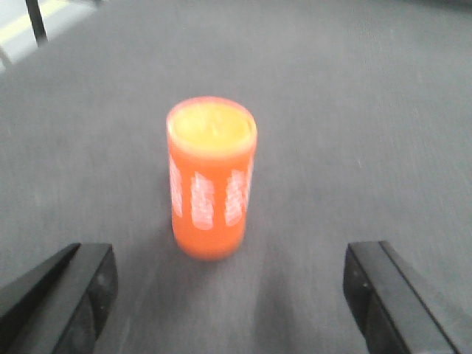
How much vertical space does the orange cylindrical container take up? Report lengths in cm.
Approx. 8.1 centimetres
